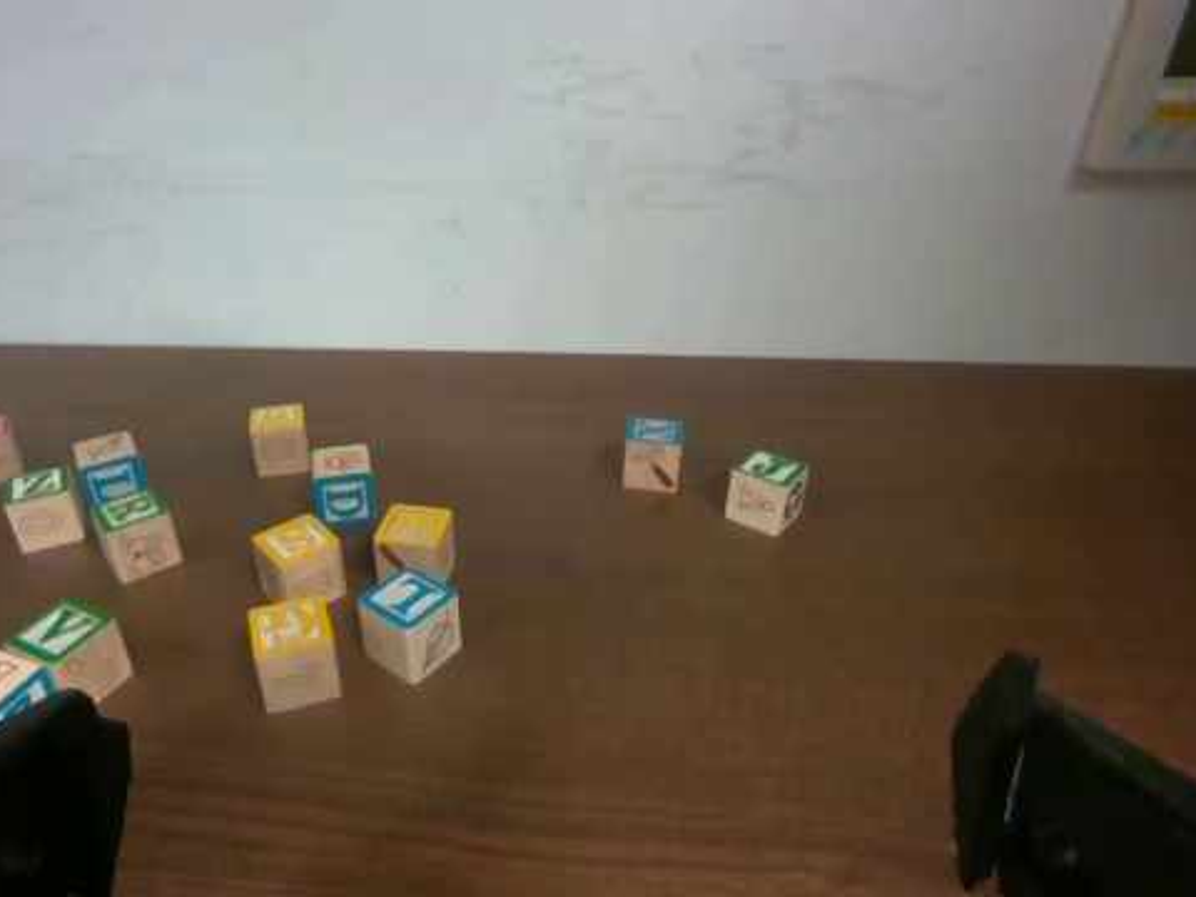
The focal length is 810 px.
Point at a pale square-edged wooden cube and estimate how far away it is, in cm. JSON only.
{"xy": [297, 549], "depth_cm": 36.1}
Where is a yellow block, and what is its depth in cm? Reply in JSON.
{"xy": [292, 631], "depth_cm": 31.6}
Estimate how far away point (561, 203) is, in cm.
57.2
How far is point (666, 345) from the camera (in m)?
0.620
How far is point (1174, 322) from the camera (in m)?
0.575
